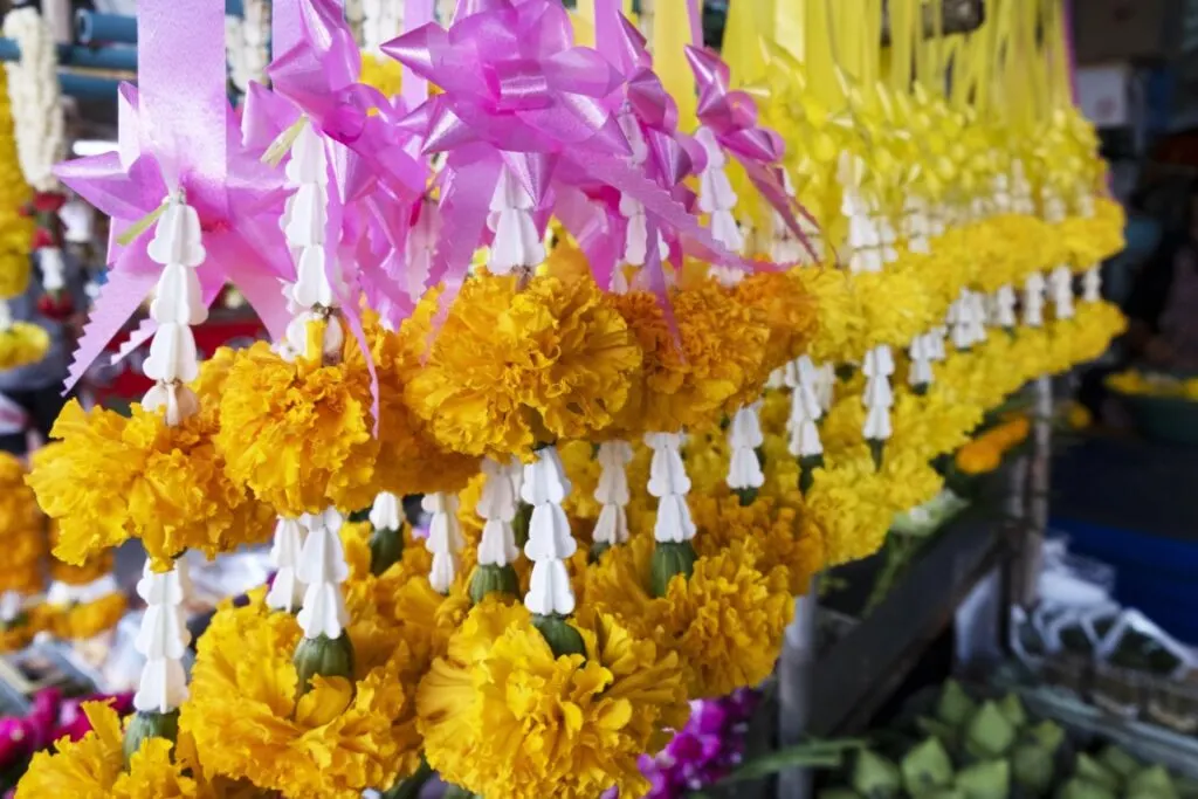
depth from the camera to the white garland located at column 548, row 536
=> 0.384 meters
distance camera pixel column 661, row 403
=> 0.409 meters
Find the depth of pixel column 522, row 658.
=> 0.364 meters
